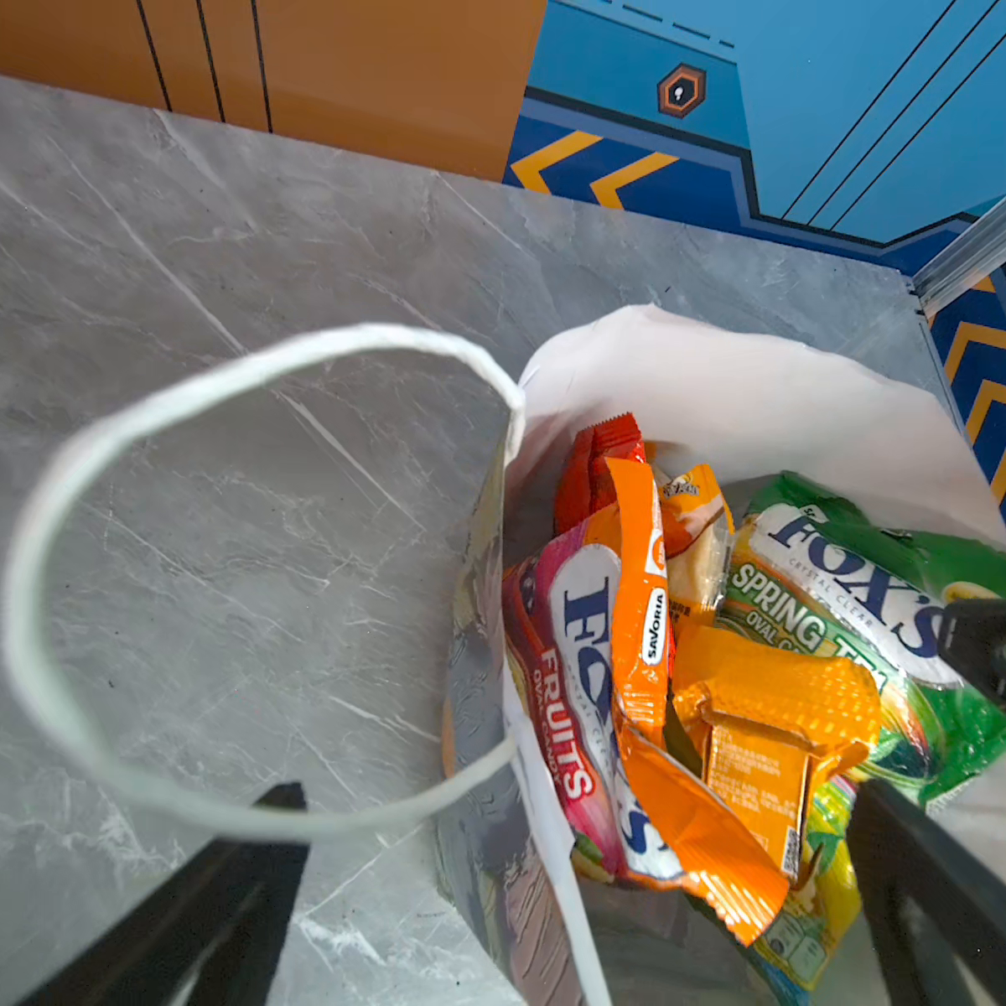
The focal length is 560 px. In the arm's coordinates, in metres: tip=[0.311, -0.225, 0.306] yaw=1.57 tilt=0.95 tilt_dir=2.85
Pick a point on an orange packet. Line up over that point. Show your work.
Orange packet: pixel (765, 706)
Spot straight below the gripper: (404, 780)
Gap right in the image ≈ 0.100 m
Gap up in the image ≈ 0.025 m
Image right, in the arm's axes = (cos(yaw), sin(yaw)) = (cos(1.57), sin(1.57)) = (0.001, 1.000)
Image up, in the arm's axes = (-sin(yaw), cos(yaw)) = (-1.000, 0.001)
Move = gap right × image right + gap up × image up = 0.100 × (0.001, 1.000) + 0.025 × (-1.000, 0.001) = (-0.025, 0.100) m
Target = tip + move = (0.311, -0.225) + (-0.025, 0.100) = (0.286, -0.125) m
Distance to move = √((-0.025)² + 0.100²) = 0.103 m
Lined up already (within 0.02 m)? 0.103 ≥ 0.02, so no
